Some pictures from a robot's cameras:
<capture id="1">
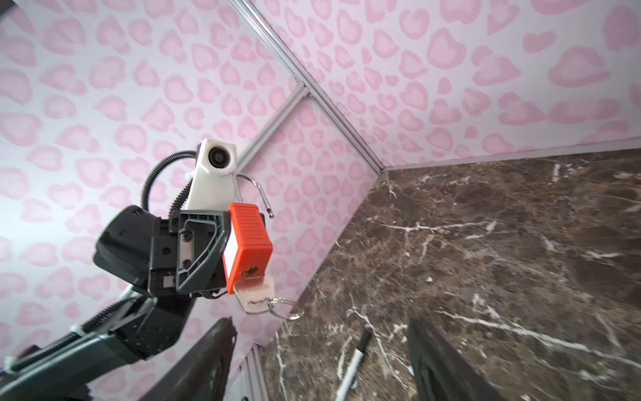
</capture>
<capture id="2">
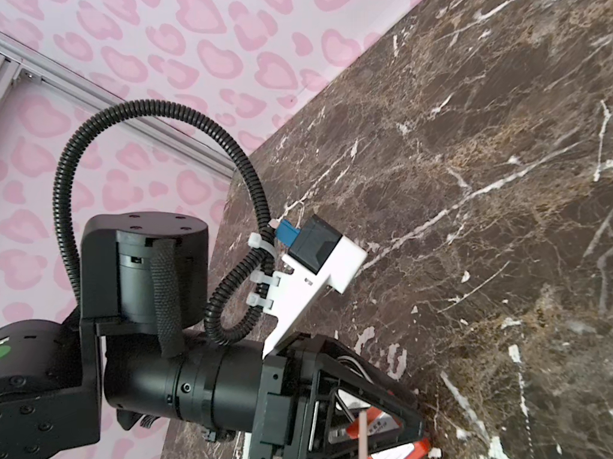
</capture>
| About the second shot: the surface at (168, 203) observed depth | 34.6 inches. |
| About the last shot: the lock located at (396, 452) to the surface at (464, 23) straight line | 14.9 inches. |
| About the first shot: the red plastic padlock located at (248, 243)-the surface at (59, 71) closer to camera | The red plastic padlock located at (248, 243). |
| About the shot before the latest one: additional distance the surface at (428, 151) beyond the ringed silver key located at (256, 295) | 20.1 inches. |
